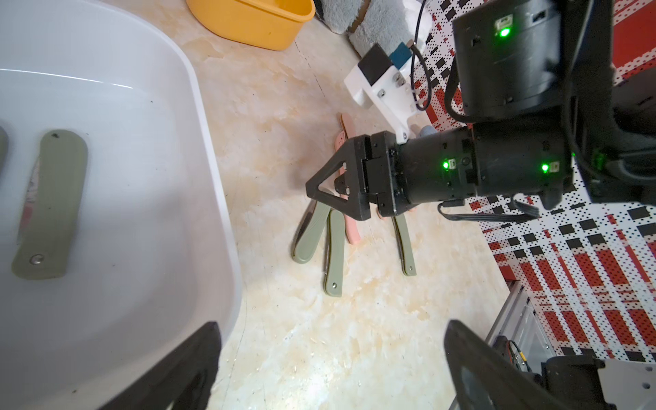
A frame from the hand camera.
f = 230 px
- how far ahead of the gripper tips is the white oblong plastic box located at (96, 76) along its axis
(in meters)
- around 0.160 meters
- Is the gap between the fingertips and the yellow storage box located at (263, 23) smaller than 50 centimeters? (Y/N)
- Y
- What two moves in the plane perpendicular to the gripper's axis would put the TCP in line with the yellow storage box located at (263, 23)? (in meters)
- 0.085 meters to the left / 0.146 meters up
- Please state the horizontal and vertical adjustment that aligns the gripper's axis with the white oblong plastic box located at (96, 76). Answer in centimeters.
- 20.1 centimeters to the left / 9.0 centimeters up
